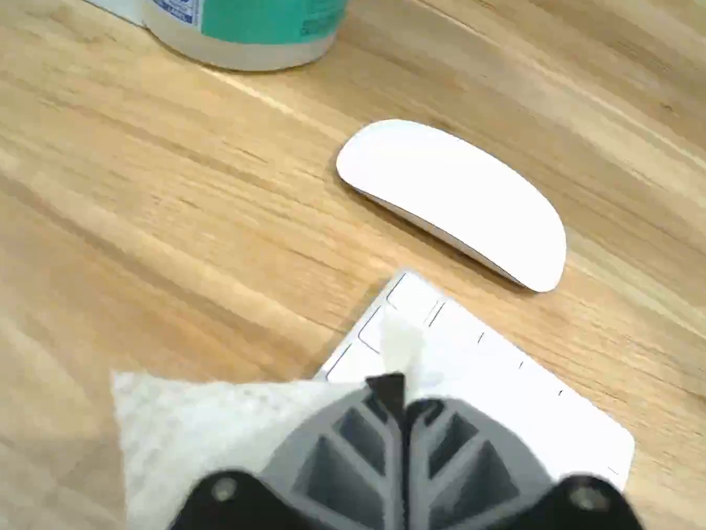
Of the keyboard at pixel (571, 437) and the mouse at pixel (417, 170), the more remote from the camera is the mouse.
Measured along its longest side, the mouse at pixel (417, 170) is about 11 centimetres.
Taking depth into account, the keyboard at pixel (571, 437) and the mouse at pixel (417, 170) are 12 centimetres apart.
